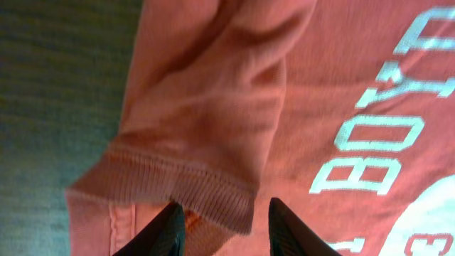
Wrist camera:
Input: Distance and direction, both horizontal and vertical, from the gripper's aim to the orange-red fabric seen at column 254, row 70 (mm)?
Output: right 11 millimetres and up 53 millimetres
Input: What's the approach distance from the fingertips to the orange-red fabric seen at column 254, row 70 (mm)?
Output: 18 millimetres
